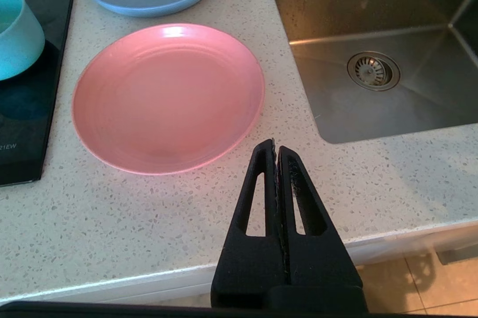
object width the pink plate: 19.4 centimeters.
